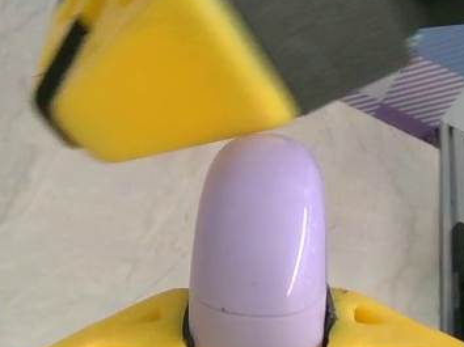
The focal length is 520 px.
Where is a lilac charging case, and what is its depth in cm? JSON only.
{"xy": [257, 283], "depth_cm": 6.8}
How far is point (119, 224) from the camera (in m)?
0.421
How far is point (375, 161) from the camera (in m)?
0.617
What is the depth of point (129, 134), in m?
0.091
